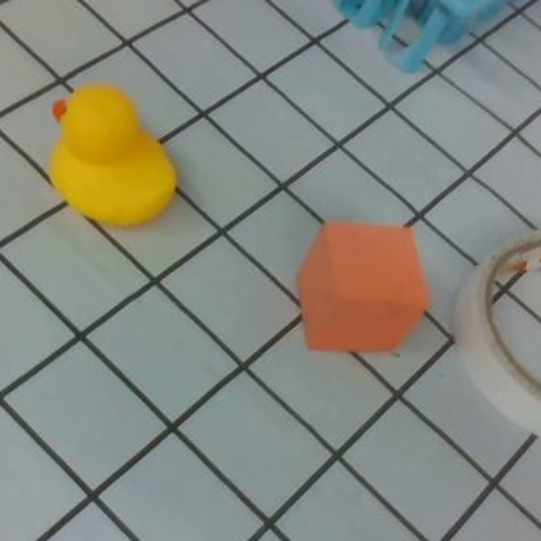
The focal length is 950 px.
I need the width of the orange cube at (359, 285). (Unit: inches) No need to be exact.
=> 2 inches
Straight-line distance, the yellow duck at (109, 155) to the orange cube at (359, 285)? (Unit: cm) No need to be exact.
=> 11 centimetres
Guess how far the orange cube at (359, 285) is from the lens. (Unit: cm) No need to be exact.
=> 35 centimetres
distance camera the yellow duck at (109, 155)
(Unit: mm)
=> 365 millimetres
